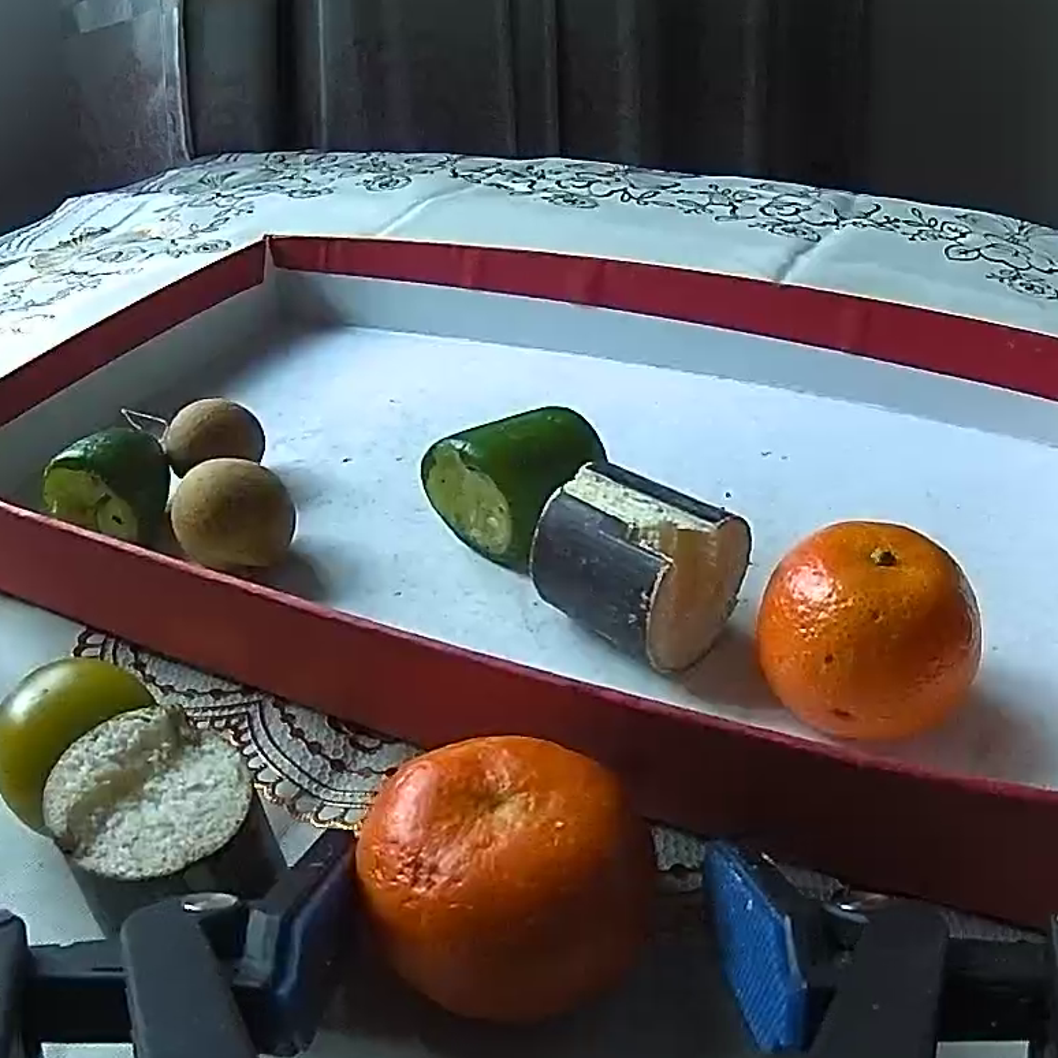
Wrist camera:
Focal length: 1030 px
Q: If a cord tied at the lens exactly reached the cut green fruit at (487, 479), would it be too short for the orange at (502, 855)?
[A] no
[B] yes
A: A
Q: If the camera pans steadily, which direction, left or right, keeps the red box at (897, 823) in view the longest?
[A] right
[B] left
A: A
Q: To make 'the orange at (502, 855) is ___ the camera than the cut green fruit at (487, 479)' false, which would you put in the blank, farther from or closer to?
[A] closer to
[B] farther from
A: B
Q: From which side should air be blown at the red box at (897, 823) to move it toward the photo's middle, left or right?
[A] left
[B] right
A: B
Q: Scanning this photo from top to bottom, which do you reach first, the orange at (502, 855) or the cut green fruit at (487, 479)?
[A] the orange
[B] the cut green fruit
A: B
